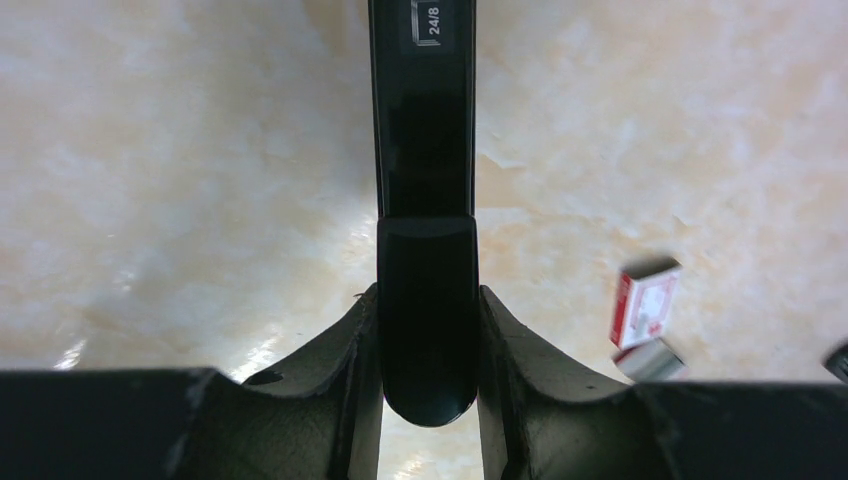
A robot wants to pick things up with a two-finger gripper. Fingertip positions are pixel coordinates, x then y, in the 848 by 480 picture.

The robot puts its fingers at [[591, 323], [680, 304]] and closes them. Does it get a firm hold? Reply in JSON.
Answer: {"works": true}

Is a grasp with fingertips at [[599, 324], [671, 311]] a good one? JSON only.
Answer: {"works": true}

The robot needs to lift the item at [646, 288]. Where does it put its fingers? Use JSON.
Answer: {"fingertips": [[590, 307], [689, 282]]}

